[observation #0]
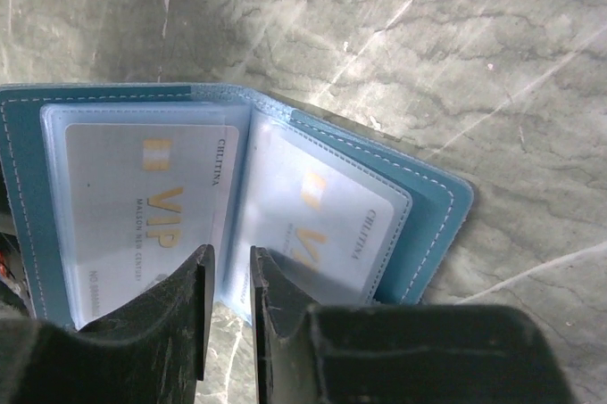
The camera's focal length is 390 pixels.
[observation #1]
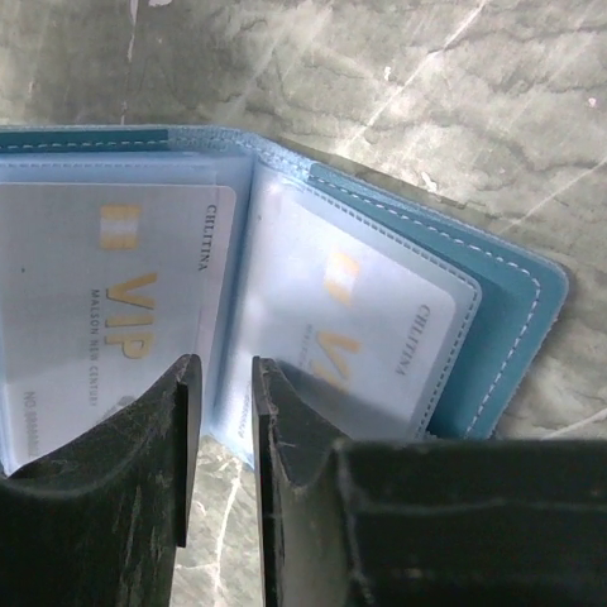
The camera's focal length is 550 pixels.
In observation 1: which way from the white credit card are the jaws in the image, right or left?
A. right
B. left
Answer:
A.
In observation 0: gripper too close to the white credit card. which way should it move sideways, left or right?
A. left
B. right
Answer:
B.
